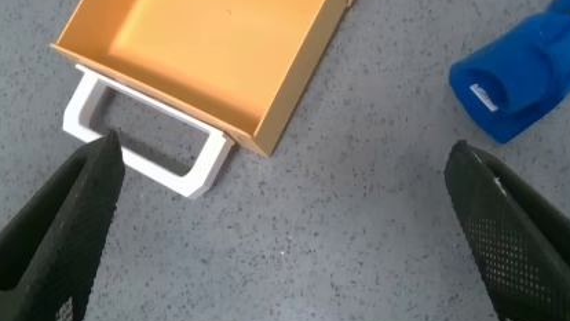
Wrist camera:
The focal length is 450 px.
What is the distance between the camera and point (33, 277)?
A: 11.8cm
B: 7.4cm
B: 7.4cm
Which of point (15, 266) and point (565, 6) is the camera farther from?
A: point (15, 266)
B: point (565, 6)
B: point (565, 6)
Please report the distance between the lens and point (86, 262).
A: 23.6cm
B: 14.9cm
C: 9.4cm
C: 9.4cm
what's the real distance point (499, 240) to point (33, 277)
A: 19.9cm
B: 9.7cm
B: 9.7cm
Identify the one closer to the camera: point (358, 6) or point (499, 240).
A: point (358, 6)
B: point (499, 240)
B: point (499, 240)
